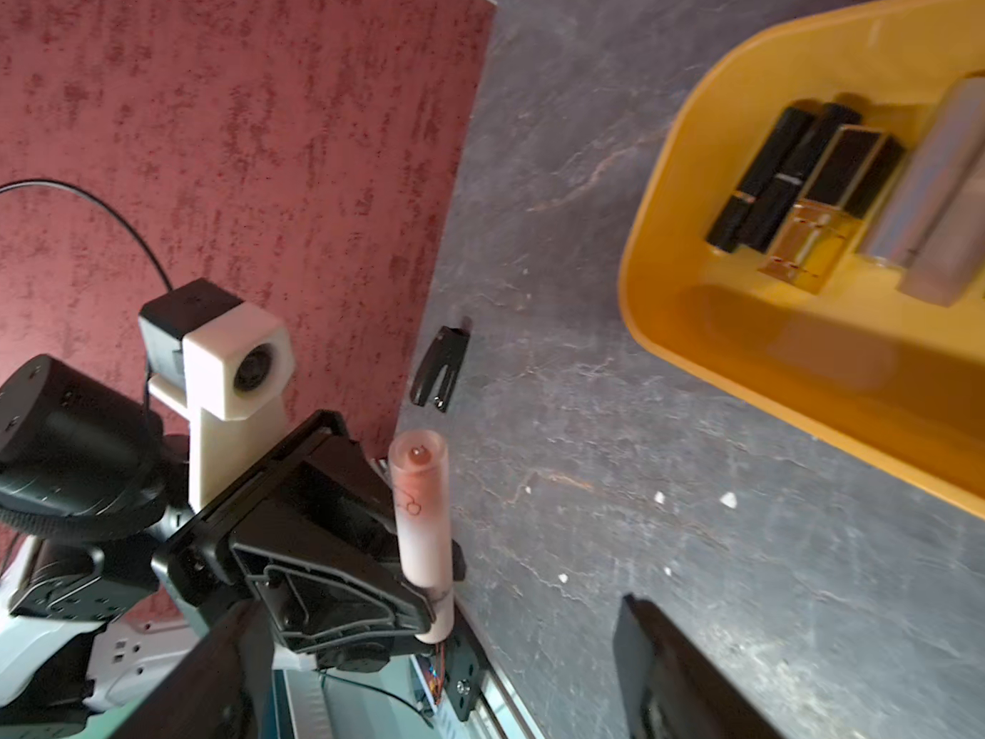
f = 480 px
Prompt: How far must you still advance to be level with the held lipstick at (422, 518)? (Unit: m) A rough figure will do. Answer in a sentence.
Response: To be level with the held lipstick at (422, 518), the gripper must still advance 0.05m.

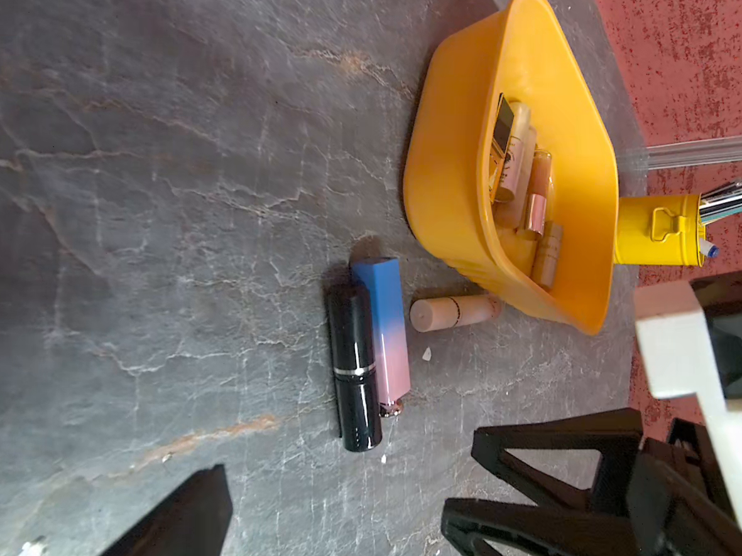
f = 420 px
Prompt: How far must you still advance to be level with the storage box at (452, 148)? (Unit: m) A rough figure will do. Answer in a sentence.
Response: To be level with the storage box at (452, 148), the gripper must still advance 0.16m.

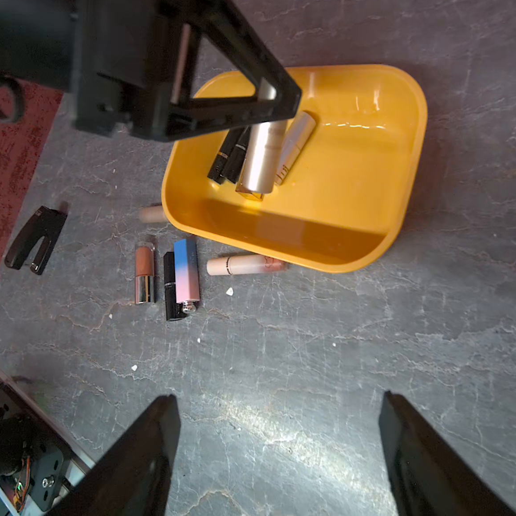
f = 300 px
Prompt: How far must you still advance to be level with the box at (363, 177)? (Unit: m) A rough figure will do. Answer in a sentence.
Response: To be level with the box at (363, 177), the gripper must still advance 0.23m.

